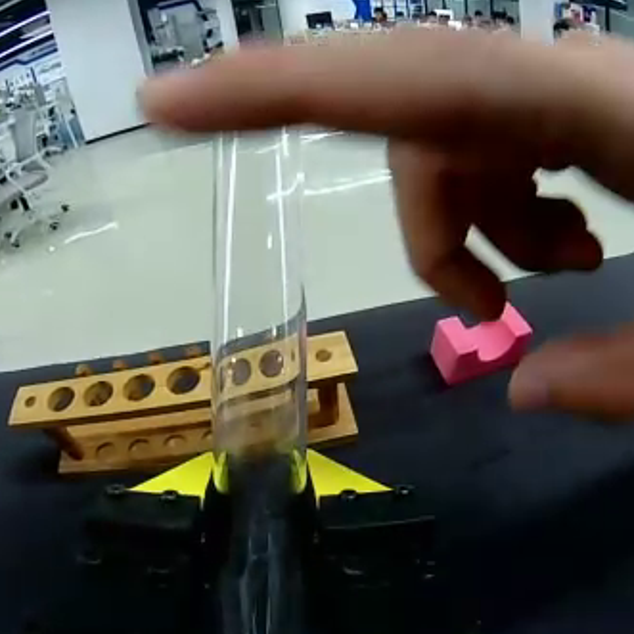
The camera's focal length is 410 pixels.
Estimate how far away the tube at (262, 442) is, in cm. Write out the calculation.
Actual size ≈ 2.4 cm
Edges: (213, 442), (305, 442)
Size in pixels = 305 - 213 = 92 px
Distance = focal length · actual size / size in pixels = 410 · 2.4 / 92 = 10.7 cm
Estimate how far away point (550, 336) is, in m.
0.326
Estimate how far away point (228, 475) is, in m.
0.100
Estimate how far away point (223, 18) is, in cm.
500.6
